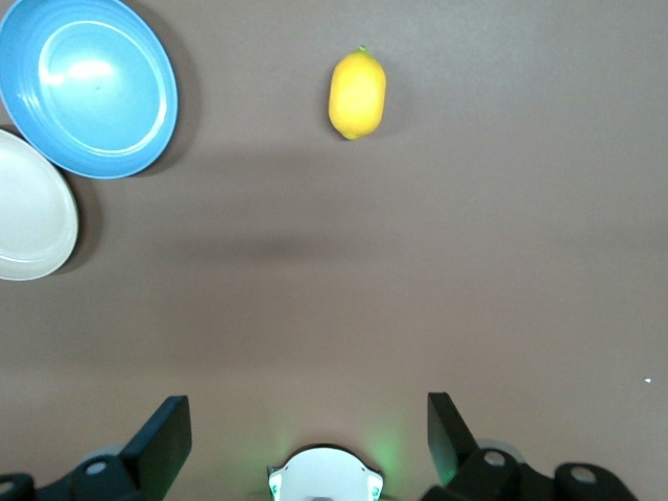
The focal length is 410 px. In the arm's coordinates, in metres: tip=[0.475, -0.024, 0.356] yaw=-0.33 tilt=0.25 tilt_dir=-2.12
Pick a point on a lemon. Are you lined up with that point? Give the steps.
Lemon: pixel (358, 78)
Where the gripper would land: (340, 197)
Error right in the image ≈ 0.020 m
Error up in the image ≈ 0.133 m
Image right, in the arm's axes = (cos(yaw), sin(yaw)) = (cos(-0.33), sin(-0.33)) = (0.946, -0.324)
Image up, in the arm's axes = (-sin(yaw), cos(yaw)) = (0.324, 0.946)
Move = error right * image right + error up * image up = 0.020 * (0.946, -0.324) + 0.133 * (0.324, 0.946) = (0.062, 0.119) m
Target = tip + move = (0.475, -0.024) + (0.062, 0.119) = (0.537, 0.095) m
Distance to move = sqrt(0.062^2 + 0.119^2) = 0.134 m
Lined up (within 0.02 m)? 0.134 >= 0.02, so no
